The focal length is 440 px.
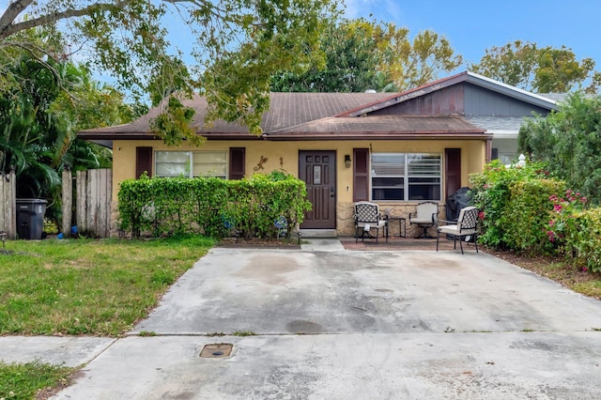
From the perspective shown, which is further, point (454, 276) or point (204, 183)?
point (204, 183)

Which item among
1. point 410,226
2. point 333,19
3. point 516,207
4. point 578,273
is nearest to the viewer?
point 578,273

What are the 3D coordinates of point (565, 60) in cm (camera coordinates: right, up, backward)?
(1939, 1019, -3206)

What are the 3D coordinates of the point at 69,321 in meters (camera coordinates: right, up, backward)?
(-2.27, -1.20, -4.31)

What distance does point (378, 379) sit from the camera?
313 centimetres

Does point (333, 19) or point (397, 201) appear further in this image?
point (397, 201)

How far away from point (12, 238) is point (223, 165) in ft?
17.6

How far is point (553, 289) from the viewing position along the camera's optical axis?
19.1 ft

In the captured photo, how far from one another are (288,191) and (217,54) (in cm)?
338

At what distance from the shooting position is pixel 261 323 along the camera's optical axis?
14.5ft

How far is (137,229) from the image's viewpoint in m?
10.2

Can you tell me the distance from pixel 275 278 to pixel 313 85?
18984 millimetres

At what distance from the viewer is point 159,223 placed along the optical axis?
1006 centimetres

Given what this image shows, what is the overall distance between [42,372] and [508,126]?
11.9 metres

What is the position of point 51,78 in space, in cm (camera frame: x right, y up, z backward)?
(-699, 341, -1229)

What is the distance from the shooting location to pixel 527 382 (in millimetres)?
3074

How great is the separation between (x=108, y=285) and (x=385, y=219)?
7.33 metres

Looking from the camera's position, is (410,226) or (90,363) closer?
(90,363)

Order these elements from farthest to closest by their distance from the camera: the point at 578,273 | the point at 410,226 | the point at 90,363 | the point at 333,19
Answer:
the point at 410,226 → the point at 333,19 → the point at 578,273 → the point at 90,363

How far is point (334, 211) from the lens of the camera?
11875 mm

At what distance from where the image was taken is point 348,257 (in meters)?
8.26

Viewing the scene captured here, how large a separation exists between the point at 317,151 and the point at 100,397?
31.6ft

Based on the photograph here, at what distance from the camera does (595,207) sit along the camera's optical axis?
7574 millimetres
